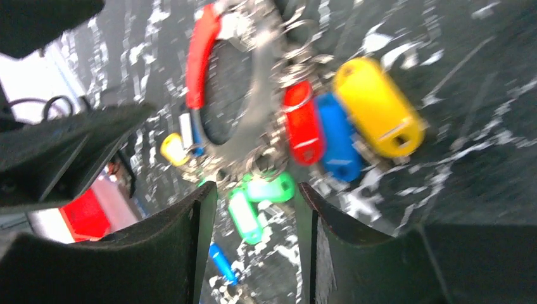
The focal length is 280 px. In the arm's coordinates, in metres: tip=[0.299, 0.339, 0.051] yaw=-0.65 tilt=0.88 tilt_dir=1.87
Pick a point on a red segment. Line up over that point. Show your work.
Red segment: at (208, 25)
Spot straight below the gripper: (296, 166)
Gap right in the picture ≈ -0.068 m
Gap up in the picture ≈ 0.083 m
Picture right, in the arm's axes = (cos(yaw), sin(yaw)) = (cos(-0.65), sin(-0.65)) = (0.796, -0.605)
Picture up, in the arm's axes = (-sin(yaw), cos(yaw)) = (0.605, 0.796)
Move = gap right · picture right + gap up · picture up = -0.068 · (0.796, -0.605) + 0.083 · (0.605, 0.796) = (-0.004, 0.107) m
New position = tip + move = (0.299, 0.339) + (-0.004, 0.107) = (0.295, 0.446) m
Length of the move = √((-0.004)² + 0.107²) = 0.107 m
Lined up already (within 0.02 m)? 0.107 ≥ 0.02, so no
